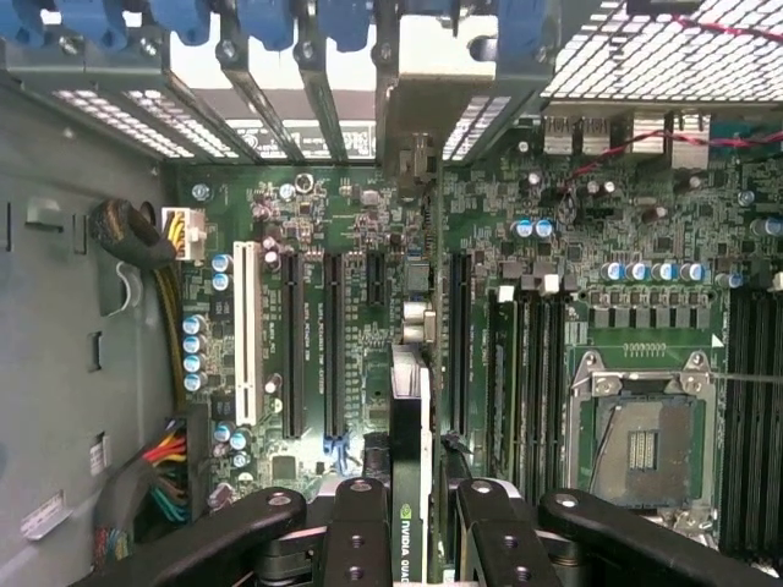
Locate a CPU socket and estimate the distance from the camera (centimetres).
(642, 445), 24.4 cm
Point to the gpu.
(410, 470)
